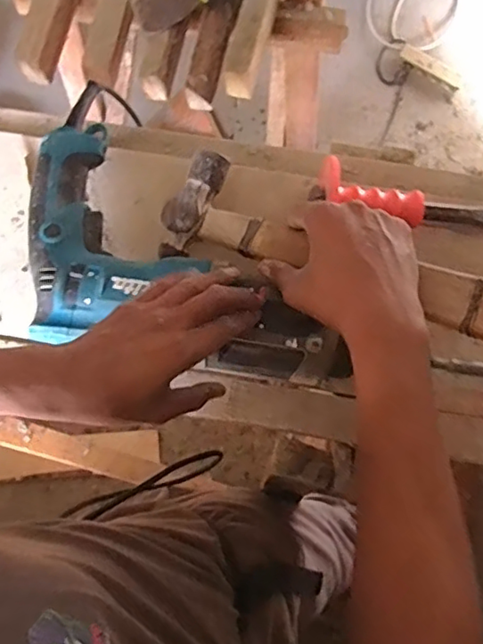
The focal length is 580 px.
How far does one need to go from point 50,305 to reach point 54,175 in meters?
0.121

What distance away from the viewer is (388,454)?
0.359m

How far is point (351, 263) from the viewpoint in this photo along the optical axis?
383 mm

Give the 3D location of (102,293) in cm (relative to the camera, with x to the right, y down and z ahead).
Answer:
(-11.3, -2.3, 47.4)

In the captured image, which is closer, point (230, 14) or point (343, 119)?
point (230, 14)

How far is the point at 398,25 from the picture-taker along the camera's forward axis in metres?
1.688

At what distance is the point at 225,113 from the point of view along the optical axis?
1.578 m

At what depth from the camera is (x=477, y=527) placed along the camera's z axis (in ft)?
4.237

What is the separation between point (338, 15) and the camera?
85.5 cm

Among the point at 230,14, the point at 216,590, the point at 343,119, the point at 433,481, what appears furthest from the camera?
the point at 343,119

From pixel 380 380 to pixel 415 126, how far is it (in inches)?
56.74

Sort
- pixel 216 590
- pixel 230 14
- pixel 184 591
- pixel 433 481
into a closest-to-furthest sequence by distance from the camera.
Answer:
pixel 433 481
pixel 184 591
pixel 216 590
pixel 230 14

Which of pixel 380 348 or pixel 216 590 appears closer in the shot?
pixel 380 348

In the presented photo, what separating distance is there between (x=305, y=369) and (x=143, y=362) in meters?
0.151

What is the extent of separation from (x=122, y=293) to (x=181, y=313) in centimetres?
7.7

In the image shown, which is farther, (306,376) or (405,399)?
(306,376)

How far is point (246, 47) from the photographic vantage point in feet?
2.583

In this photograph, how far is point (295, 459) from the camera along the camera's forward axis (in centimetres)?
57.5

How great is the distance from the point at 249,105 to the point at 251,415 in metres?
1.230

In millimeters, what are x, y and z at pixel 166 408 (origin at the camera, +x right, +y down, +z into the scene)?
(-55, 63, 424)

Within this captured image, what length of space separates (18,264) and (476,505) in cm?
117.2

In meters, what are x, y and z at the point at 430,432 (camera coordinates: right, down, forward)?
(0.114, 0.067, 0.353)

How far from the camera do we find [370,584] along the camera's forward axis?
34.8 centimetres
